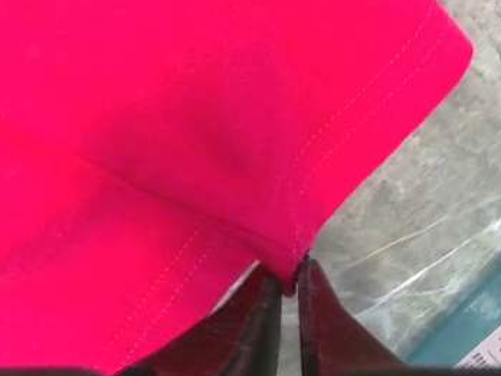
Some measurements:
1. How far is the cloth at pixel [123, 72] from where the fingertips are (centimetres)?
6.4 cm
